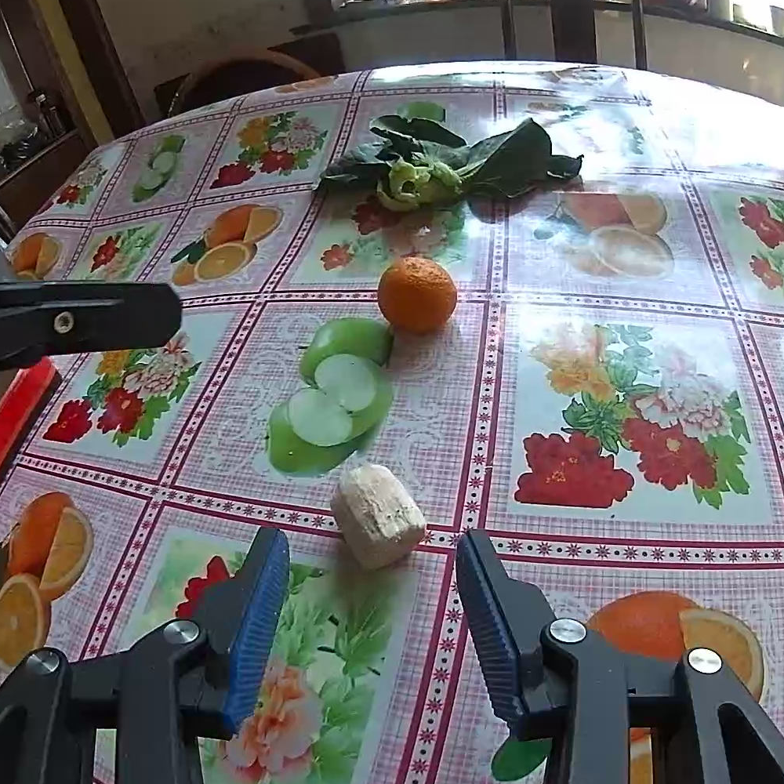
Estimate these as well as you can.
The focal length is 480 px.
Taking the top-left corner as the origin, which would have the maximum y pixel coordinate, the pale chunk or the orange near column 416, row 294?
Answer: The pale chunk
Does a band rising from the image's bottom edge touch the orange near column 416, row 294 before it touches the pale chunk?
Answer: No
